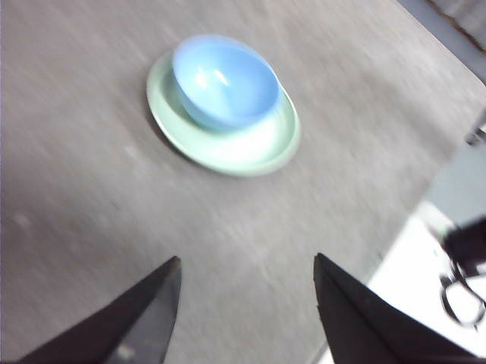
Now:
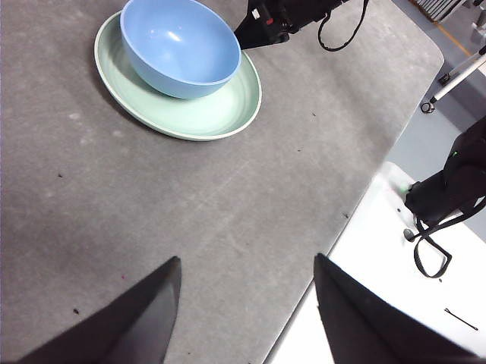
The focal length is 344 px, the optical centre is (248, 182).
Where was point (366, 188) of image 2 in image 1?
[402, 229]
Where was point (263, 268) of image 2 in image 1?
[293, 304]
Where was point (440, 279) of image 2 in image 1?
[476, 328]
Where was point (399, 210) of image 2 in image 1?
[435, 253]
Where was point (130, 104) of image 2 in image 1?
[179, 139]
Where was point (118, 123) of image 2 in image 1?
[167, 157]
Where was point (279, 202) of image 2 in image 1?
[313, 239]
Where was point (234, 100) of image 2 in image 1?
[274, 137]
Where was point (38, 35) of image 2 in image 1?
[103, 75]
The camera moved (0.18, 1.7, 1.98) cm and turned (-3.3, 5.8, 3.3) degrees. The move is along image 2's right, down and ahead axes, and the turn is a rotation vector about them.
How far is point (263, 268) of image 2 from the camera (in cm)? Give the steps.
Same point in image 1: (293, 304)
Lens distortion: small
With the camera's turn undone = (293, 304) rotated by (3.3, -5.8, -3.3) degrees = (264, 279)
Parallax in y = 279 - 268 = 11 px
Pixels from centre = 279 - 182 = 97 px
Depth = (focal length · move down - pixels from centre · move ahead) / parallax = (344 · 1.7 - 97 · 1.98) / 11 = (584.8 - 192.06) / 11 = 392.74 / 11 = 35.7 cm
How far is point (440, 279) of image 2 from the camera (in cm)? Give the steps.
Same point in image 1: (476, 328)
Lens distortion: small
With the camera's turn undone = (476, 328) rotated by (3.3, -5.8, -3.3) degrees = (432, 286)
Parallax in x = 432 - 440 = -8 px, too small to triangulate
Estimated depth ≈ 46.5 cm
